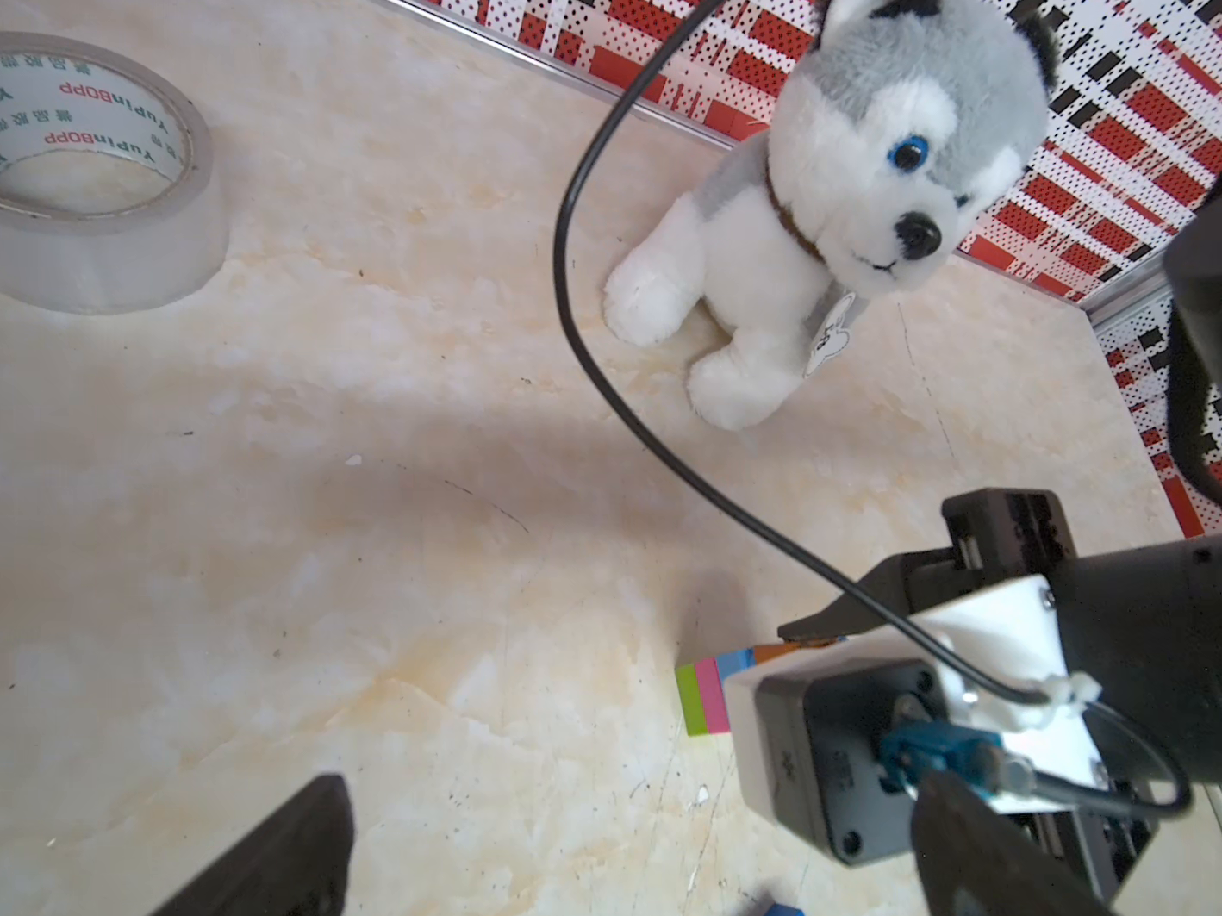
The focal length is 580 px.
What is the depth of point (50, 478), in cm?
21.9
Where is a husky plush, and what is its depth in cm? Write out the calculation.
Pixel: (830, 213)
Endpoints: (760, 134), (936, 267)
Span in pixels = √((936 - 760)² + (267 - 134)²) = 221 px
Real span ≈ 10.0 cm
Distance from the camera = focal length × real span / span in pixels = 580 × 10.0 / 221 = 26.2 cm
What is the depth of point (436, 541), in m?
0.272
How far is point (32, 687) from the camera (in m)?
0.196
